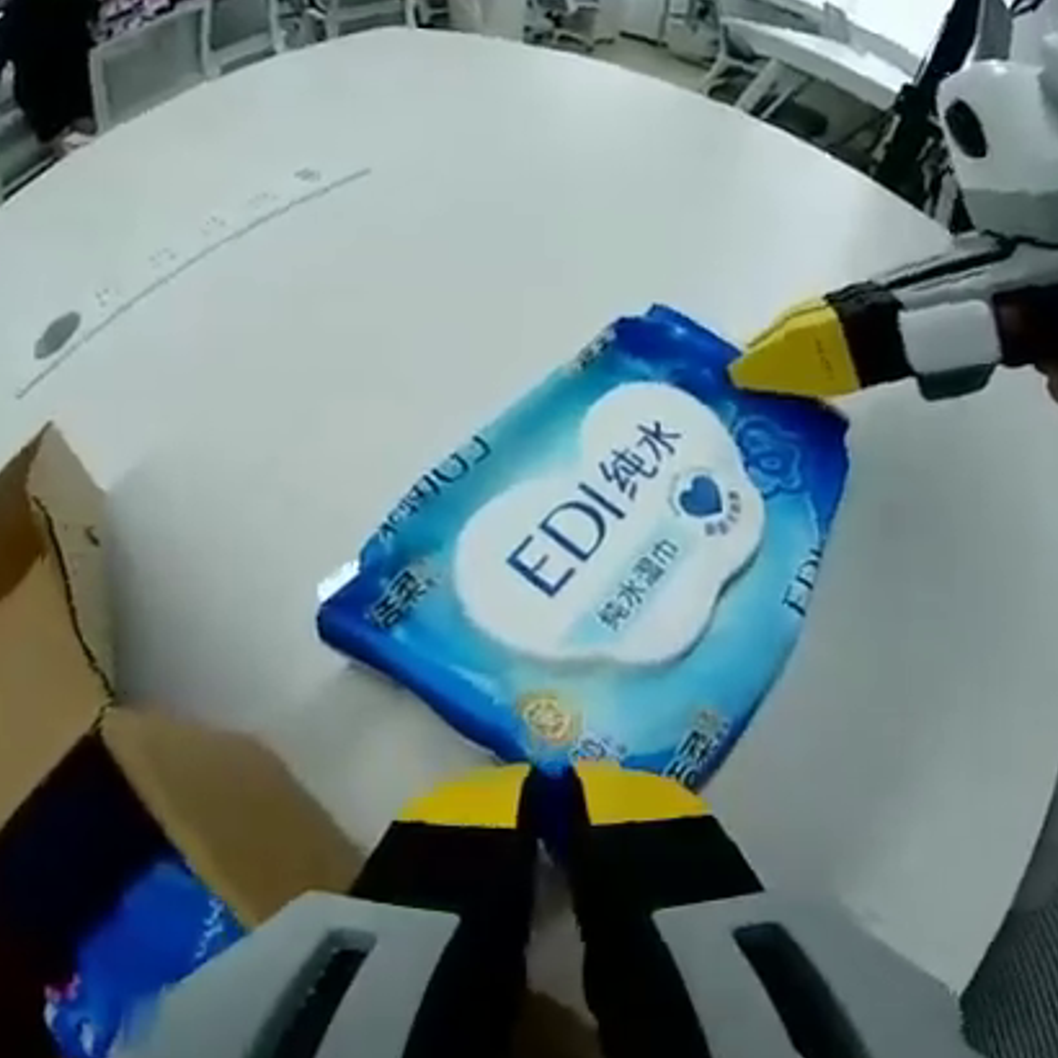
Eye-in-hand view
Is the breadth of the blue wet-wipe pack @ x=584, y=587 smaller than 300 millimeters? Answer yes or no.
Yes.
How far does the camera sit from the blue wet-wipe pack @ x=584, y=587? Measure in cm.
It's 15.2 centimeters away.
